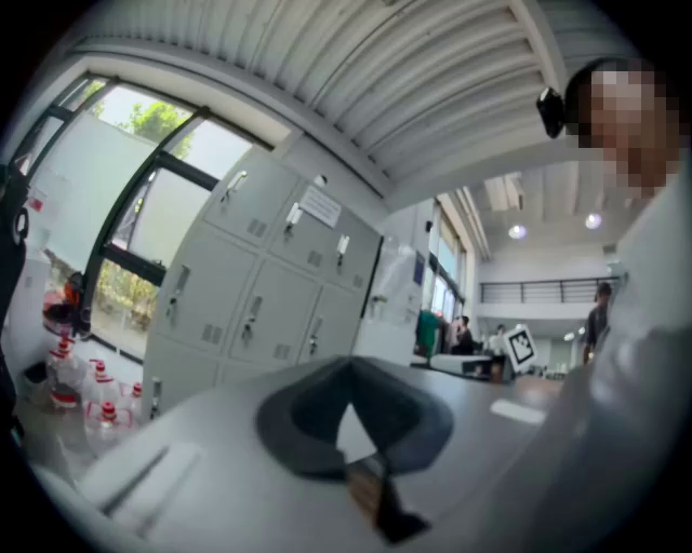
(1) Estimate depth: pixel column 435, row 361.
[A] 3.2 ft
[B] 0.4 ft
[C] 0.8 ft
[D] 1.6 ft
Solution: [C]
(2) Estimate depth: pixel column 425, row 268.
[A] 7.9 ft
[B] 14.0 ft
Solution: [A]
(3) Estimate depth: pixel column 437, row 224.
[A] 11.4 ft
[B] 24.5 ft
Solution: [A]
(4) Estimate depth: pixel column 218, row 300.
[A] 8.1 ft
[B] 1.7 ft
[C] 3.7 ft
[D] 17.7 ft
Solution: [B]
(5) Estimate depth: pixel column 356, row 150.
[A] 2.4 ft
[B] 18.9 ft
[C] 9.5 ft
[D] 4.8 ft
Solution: [D]
